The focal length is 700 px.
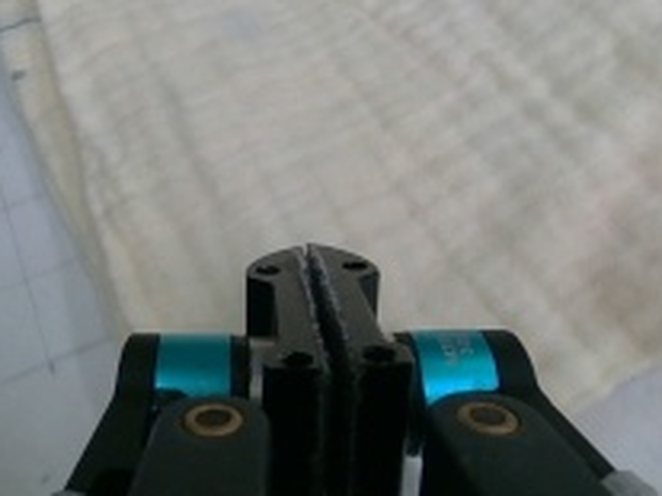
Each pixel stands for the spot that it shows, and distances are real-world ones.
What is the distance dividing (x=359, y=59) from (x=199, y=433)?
11.8 cm

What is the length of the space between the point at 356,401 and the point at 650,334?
77mm

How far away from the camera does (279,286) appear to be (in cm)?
9.7

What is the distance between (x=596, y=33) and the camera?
0.170 meters

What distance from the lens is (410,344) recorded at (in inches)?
3.46

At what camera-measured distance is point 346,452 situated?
0.081m

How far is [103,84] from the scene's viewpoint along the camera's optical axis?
0.530 feet

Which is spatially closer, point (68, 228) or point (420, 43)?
point (68, 228)

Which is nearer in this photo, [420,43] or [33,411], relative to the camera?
[33,411]

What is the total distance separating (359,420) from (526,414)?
0.018 m

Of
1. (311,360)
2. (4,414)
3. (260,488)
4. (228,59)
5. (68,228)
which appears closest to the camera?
(260,488)

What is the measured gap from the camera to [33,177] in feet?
0.487

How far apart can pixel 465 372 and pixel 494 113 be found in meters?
0.088

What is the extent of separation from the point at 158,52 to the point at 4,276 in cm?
6.6

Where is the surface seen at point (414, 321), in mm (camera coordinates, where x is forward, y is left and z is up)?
(134, -15, -14)

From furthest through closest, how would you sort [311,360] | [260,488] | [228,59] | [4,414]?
[228,59] → [4,414] → [311,360] → [260,488]

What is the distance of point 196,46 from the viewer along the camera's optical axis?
16.7cm

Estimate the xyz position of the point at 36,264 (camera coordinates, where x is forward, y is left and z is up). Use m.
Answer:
(0.138, 0.061, -0.003)

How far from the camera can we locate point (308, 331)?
0.086m

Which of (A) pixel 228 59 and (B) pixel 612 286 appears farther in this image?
(A) pixel 228 59

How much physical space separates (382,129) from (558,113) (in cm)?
3.7

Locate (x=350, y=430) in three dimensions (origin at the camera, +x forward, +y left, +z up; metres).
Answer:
(0.081, -0.002, -0.021)

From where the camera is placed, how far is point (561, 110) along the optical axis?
0.522ft
